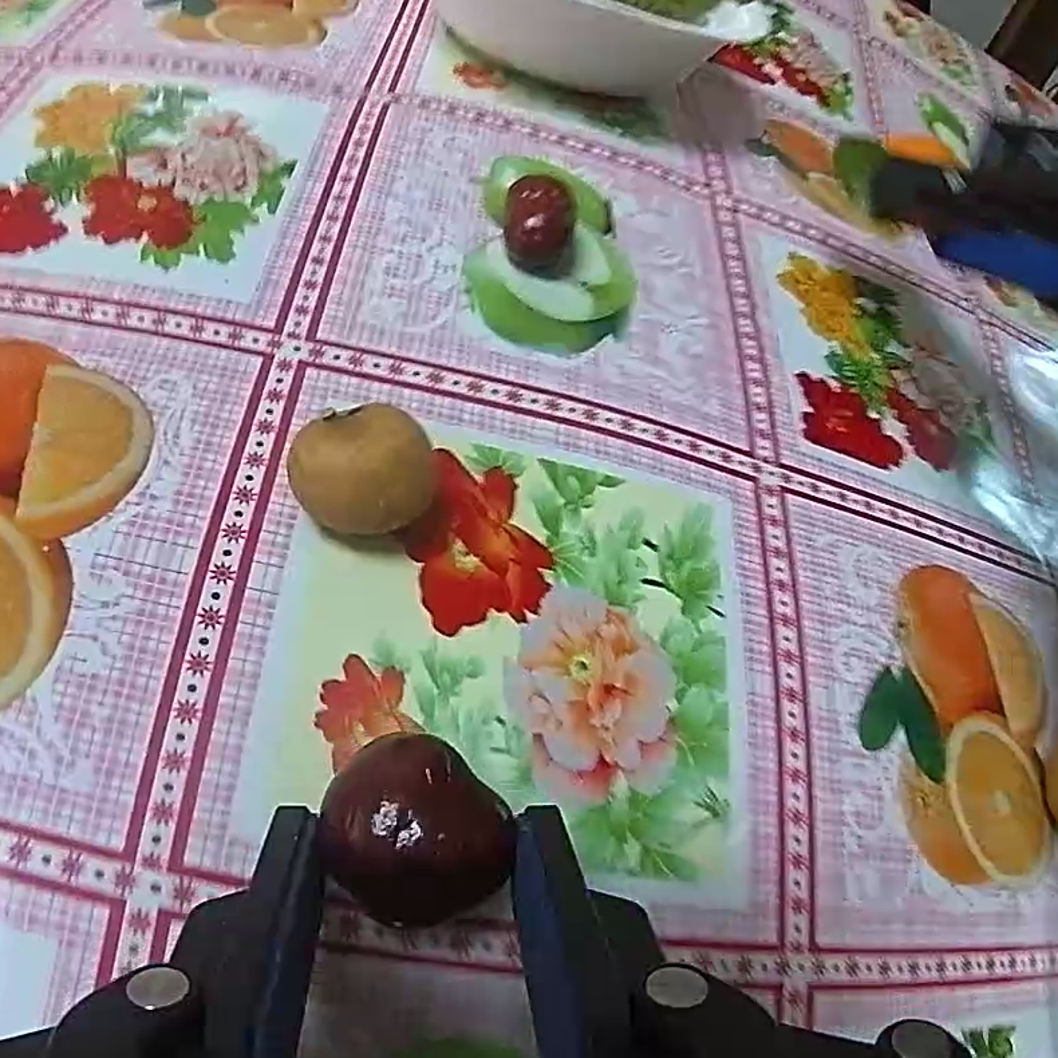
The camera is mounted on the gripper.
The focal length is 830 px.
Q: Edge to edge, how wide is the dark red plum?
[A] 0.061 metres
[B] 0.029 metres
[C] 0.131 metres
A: B
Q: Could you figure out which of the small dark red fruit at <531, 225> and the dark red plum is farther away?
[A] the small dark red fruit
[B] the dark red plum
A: A
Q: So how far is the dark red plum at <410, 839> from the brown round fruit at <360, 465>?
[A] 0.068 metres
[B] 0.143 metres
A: A
